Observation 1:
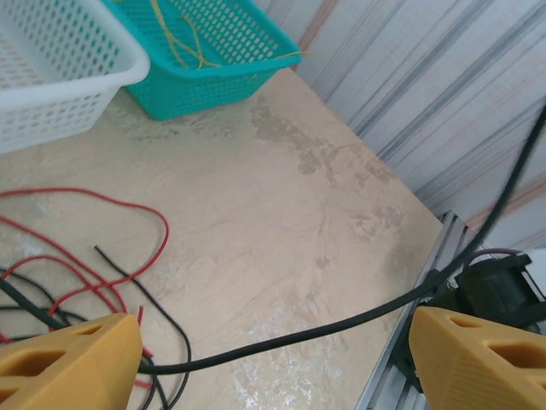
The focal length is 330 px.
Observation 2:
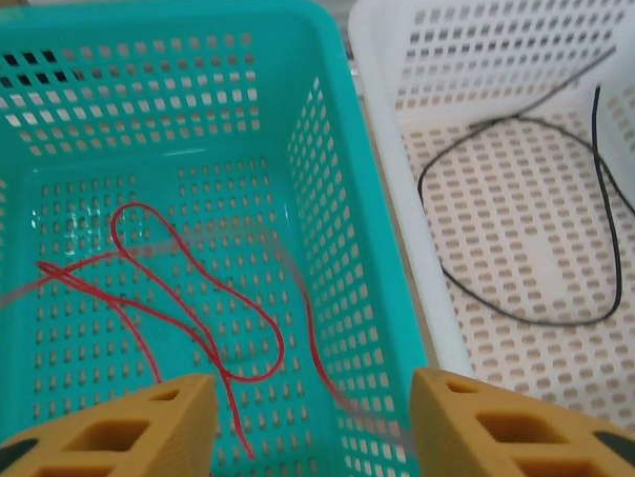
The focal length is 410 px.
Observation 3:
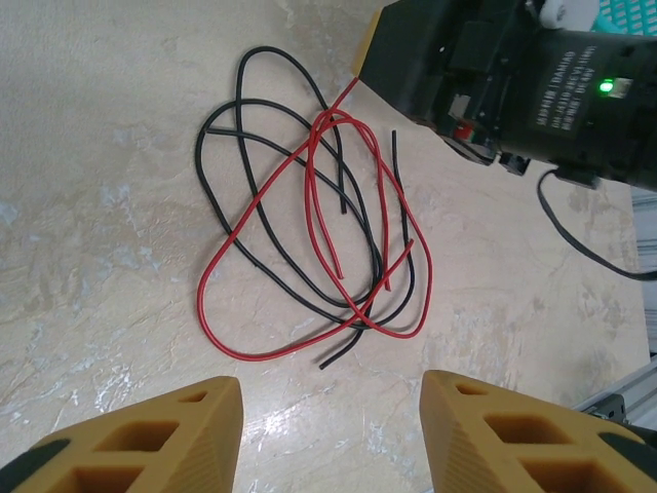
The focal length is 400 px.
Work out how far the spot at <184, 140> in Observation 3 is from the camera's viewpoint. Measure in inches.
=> roughly 9 inches
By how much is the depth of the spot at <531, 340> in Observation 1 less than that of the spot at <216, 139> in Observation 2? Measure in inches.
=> 9 inches
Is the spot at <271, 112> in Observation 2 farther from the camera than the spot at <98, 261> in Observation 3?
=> yes
